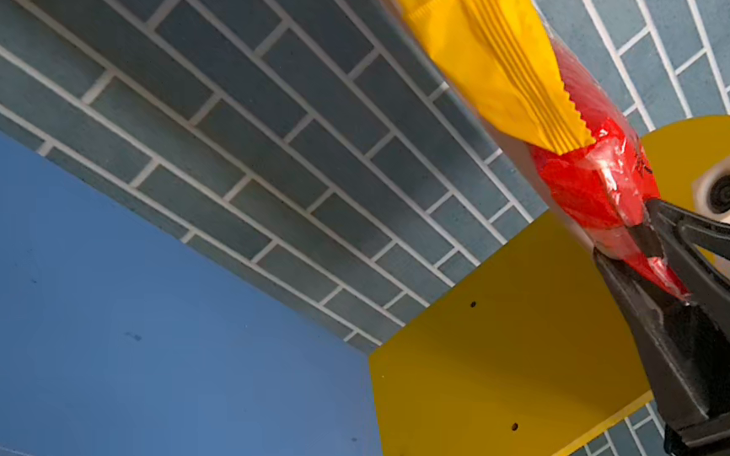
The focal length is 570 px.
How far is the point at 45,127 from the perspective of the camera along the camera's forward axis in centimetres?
54.3

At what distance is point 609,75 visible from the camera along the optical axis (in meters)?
0.55

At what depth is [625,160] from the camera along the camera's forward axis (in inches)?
6.79

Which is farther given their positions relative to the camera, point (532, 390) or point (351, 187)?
point (351, 187)

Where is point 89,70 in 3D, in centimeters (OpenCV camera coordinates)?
(-19.8, -10.7, 51.9)

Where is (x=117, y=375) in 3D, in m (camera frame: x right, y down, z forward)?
(-0.135, 0.082, 0.364)

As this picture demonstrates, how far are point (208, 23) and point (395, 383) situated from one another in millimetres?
315

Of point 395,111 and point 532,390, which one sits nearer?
point 532,390

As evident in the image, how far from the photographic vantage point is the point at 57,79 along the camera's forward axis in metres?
0.52

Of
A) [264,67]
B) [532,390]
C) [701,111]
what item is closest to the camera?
[532,390]

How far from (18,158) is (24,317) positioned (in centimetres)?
11.5

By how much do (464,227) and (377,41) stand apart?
218 millimetres

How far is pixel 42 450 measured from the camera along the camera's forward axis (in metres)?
0.31

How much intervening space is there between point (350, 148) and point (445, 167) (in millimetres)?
98

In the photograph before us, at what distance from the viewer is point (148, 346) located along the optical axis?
394mm

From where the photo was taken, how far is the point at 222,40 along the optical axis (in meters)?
0.51

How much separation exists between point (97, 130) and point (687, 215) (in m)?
0.49

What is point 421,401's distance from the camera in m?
0.49

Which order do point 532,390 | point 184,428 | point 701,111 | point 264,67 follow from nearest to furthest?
point 184,428 → point 532,390 → point 264,67 → point 701,111

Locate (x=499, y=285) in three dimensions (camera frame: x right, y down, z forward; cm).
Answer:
(12.1, 4.9, 49.0)

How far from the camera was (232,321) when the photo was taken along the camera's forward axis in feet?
1.53

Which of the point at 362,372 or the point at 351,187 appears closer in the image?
the point at 362,372

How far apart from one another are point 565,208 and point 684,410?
8.8cm
